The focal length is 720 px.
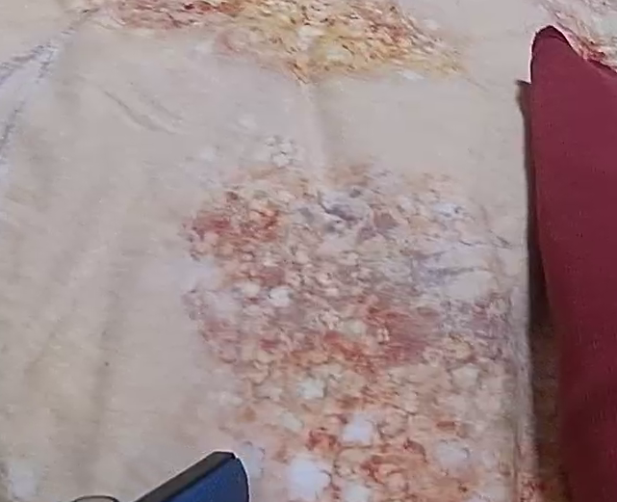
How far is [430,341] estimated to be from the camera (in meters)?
0.200

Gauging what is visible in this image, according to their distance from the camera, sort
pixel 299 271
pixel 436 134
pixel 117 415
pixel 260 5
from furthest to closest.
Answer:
pixel 260 5 → pixel 436 134 → pixel 299 271 → pixel 117 415

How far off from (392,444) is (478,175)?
127 millimetres

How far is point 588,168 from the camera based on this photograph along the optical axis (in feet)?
0.799

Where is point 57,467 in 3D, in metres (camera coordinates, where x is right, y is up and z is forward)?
(-0.059, -0.047, 0.149)

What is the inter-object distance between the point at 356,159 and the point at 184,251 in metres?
0.080

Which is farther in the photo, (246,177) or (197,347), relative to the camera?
(246,177)

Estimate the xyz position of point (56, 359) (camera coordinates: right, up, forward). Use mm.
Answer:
(-62, -25, 166)

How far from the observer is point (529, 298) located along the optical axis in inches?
8.85

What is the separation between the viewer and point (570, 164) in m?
0.249

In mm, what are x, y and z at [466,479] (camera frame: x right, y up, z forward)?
(38, -58, 171)

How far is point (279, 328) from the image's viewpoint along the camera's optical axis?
0.621 feet

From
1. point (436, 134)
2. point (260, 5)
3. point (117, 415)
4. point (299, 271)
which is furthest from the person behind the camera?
point (260, 5)

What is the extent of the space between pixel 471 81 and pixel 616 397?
19.9 cm

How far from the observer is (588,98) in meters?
0.280

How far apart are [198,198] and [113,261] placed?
1.45 inches

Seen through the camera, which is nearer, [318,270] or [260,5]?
[318,270]

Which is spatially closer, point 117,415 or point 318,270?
point 117,415

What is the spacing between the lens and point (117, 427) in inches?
6.21

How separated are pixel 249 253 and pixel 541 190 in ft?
0.362

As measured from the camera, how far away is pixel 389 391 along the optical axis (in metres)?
0.184

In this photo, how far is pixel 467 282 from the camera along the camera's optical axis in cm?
22.0

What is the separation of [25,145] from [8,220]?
0.102ft
